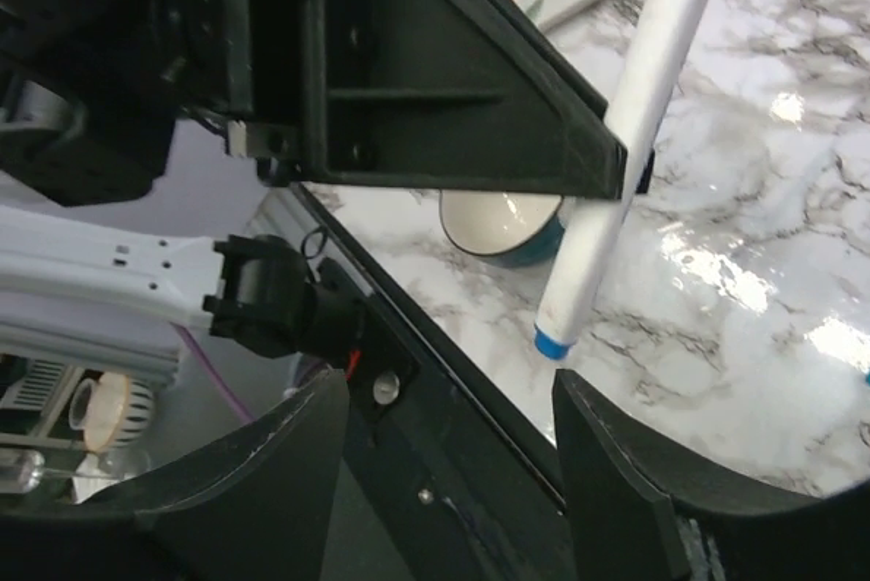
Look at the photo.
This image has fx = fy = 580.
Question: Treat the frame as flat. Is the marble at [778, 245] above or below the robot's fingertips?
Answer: Above

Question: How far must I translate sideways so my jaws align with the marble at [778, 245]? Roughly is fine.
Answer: Right by 19 centimetres

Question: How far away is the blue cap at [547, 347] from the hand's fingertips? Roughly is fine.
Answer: 3 centimetres

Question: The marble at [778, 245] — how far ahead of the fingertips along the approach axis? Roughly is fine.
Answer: 16 centimetres

